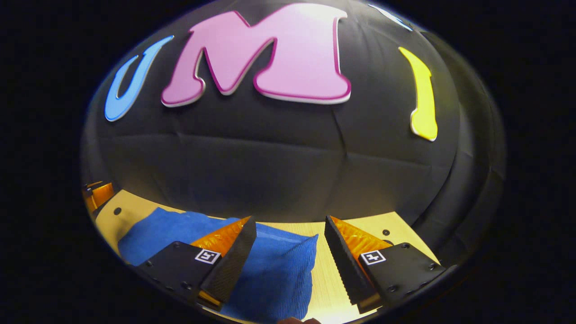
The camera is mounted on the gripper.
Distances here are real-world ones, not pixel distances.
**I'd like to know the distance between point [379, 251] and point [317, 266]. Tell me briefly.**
The real-world distance between point [379, 251] and point [317, 266] is approximately 21.9cm.

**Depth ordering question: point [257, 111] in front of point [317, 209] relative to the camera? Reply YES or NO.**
YES

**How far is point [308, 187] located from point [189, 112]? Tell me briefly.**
Measured point to point, point [308, 187] and point [189, 112] are 28.1cm apart.

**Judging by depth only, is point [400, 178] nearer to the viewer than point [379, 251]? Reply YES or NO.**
NO

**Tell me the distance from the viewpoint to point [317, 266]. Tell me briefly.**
The depth of point [317, 266] is 21.1cm.

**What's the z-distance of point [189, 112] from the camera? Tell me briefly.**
From the viewpoint of this photo, point [189, 112] is 19.4cm away.

